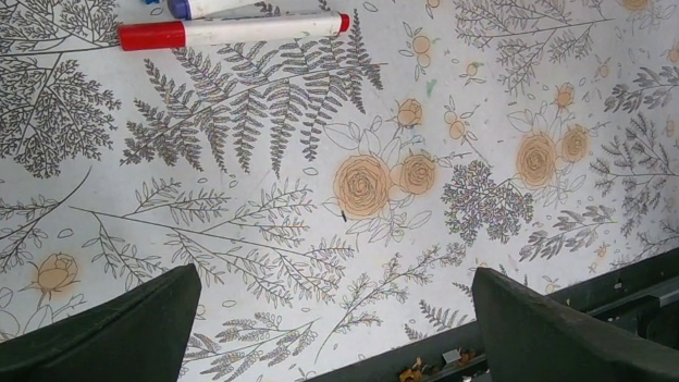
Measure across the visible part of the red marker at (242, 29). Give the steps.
Actual size ~ 12.2 cm
Edges: (119, 38), (349, 22)
Size in pixels = sqrt((349 - 119)**2 + (38 - 22)**2) = 231 px
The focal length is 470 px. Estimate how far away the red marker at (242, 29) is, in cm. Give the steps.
Distance = focal length * actual size / size in pixels = 470 * 12.2 / 231 = 24.8 cm
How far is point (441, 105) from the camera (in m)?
0.311
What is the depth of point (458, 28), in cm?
30.9
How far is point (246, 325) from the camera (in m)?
0.274
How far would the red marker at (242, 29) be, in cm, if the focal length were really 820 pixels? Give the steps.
Distance = focal length * actual size / size in pixels = 820 * 12.2 / 231 = 43.3 cm
